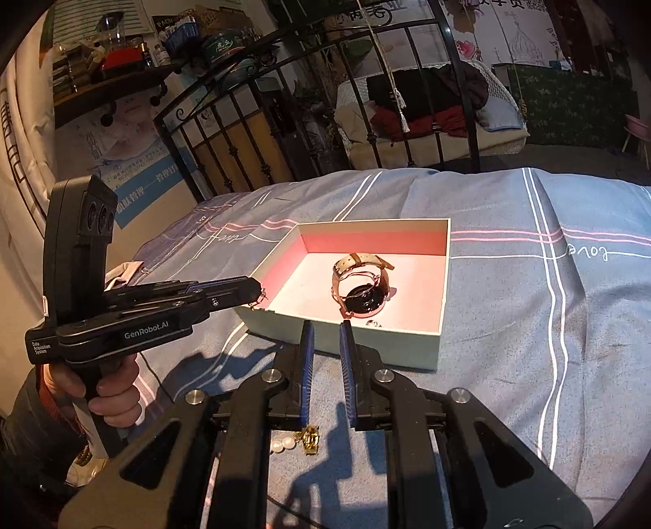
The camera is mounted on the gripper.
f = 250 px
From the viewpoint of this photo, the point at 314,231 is 32.8 centimetres away.
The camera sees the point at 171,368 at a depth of 24.1 centimetres.
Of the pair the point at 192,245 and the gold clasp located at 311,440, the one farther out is the point at 192,245.
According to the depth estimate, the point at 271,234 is 42.7 centimetres from the camera.
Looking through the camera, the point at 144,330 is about 9.8 centimetres away.
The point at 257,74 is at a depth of 68.3 centimetres.
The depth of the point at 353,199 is 43.3 centimetres.
